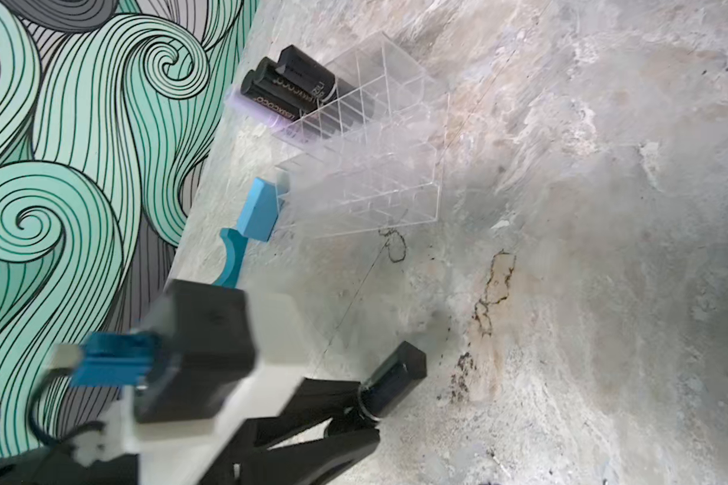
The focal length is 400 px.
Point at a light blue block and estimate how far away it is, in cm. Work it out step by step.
Location: (259, 211)
Endpoints: (249, 238), (271, 184)
Apparent size = √((271 - 249)² + (238 - 184)²) = 58 px
Real size ≈ 5.6 cm
Depth = focal length · real size / apparent size = 400 · 5.6 / 58 = 38.6 cm
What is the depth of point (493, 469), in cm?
19.8
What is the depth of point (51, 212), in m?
0.55
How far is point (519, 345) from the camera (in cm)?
19.9
